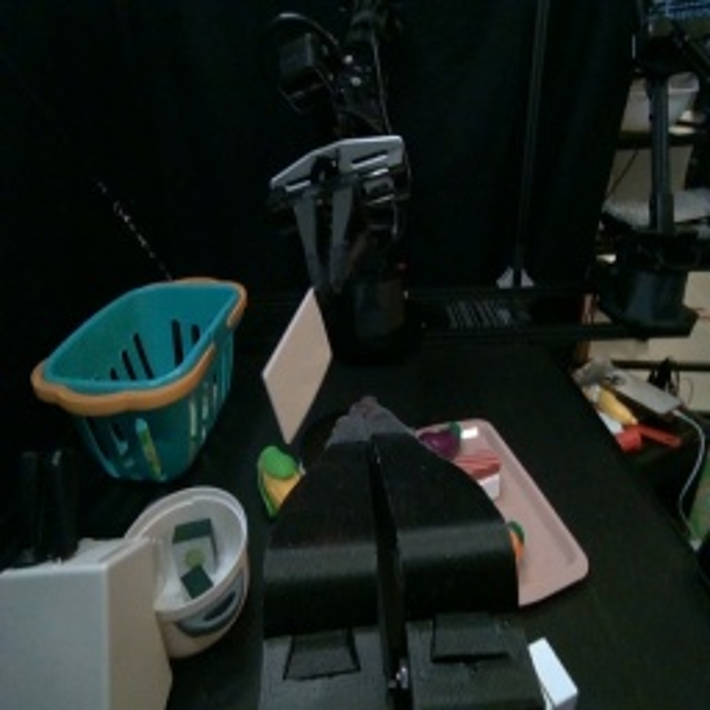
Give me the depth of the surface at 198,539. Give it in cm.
roughly 43.2 centimeters
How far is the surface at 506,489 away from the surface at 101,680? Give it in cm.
roughly 41.1 centimeters
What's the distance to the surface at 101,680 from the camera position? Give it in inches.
roughly 10.8 inches
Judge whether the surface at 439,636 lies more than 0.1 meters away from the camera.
no
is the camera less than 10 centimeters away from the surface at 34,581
no
